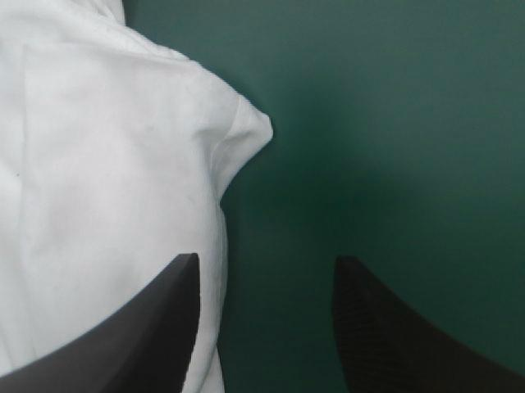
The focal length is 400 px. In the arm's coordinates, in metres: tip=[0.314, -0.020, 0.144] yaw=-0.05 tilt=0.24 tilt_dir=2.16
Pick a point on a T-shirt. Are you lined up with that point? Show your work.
T-shirt: pixel (107, 188)
Going straight down, the gripper lands at: (285, 223)
Offset right in the image ≈ -0.076 m
Offset up in the image ≈ 0.016 m
Image right, in the arm's axes = (cos(yaw), sin(yaw)) = (cos(-0.05), sin(-0.05)) = (0.999, -0.050)
Image up, in the arm's axes = (-sin(yaw), cos(yaw)) = (0.050, 0.999)
Move = offset right × image right + offset up × image up = -0.076 × (0.999, -0.050) + 0.016 × (0.050, 0.999) = (-0.075, 0.020) m
Goal = tip + move = (0.314, -0.020) + (-0.075, 0.020) = (0.239, 0.000) m
Distance to move = √((-0.075)² + 0.020²) = 0.078 m
Lined up (within 0.02 m)? 0.078 ≥ 0.02, so no
